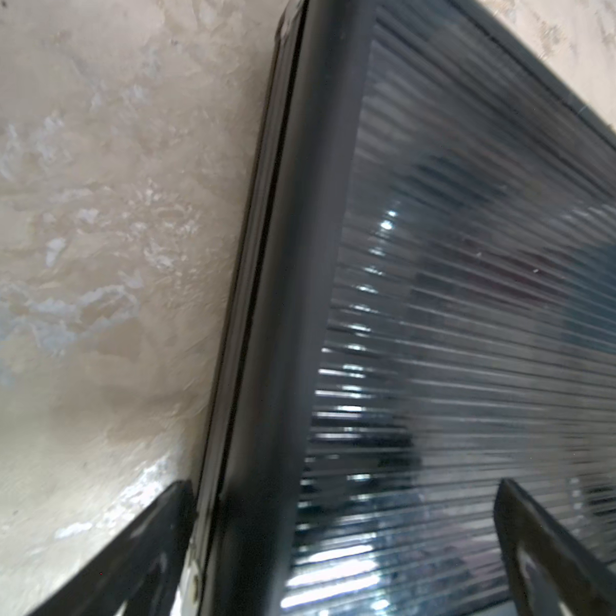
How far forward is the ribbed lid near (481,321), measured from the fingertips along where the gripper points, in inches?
1.8 in.
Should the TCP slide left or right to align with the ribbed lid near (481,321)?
Right.
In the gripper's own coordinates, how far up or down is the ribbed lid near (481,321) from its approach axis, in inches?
Up: 1.0 in.
